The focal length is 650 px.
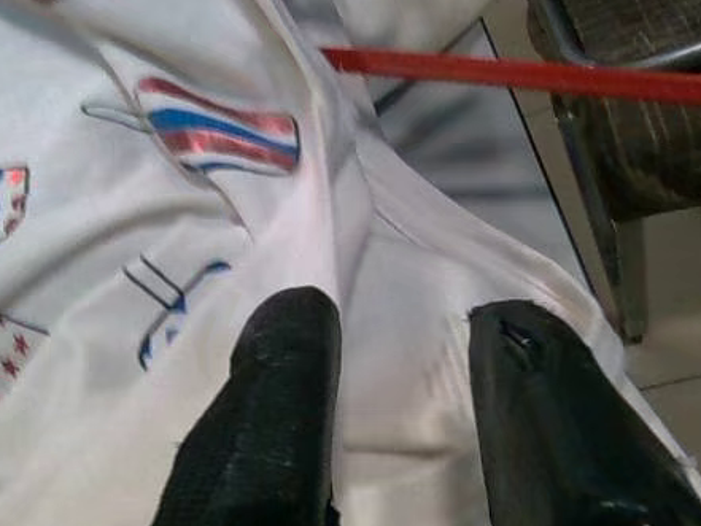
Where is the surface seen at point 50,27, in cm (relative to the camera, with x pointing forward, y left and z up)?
(20.8, 9.8, 7.6)

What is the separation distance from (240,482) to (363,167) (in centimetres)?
14.2

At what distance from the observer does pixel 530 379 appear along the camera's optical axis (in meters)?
0.08

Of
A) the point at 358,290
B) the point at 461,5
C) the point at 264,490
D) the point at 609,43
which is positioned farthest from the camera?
the point at 609,43

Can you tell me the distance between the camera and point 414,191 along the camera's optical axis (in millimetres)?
195

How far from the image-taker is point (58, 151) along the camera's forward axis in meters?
0.20

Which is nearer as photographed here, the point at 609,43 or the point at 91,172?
the point at 91,172

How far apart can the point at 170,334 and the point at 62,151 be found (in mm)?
73

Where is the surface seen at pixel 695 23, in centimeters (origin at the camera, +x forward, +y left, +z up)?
(58.0, -31.0, 21.6)

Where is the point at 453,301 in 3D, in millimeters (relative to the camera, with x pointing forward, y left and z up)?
(154, -24, -9)

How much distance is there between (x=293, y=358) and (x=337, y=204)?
8.8 centimetres

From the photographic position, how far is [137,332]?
177mm

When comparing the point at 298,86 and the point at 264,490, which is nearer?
the point at 264,490

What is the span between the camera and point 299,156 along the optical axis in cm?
17.8

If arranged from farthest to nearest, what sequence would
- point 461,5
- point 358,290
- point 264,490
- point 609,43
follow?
point 609,43 > point 461,5 > point 358,290 > point 264,490

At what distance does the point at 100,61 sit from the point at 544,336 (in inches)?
6.97

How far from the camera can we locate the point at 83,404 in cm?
16.6

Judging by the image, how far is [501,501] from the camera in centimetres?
8.2

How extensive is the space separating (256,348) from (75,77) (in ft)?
0.54

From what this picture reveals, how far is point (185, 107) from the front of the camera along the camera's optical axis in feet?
0.62

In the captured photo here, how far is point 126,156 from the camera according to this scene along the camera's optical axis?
0.20m

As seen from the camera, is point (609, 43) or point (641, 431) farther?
point (609, 43)

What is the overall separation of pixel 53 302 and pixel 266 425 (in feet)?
0.47
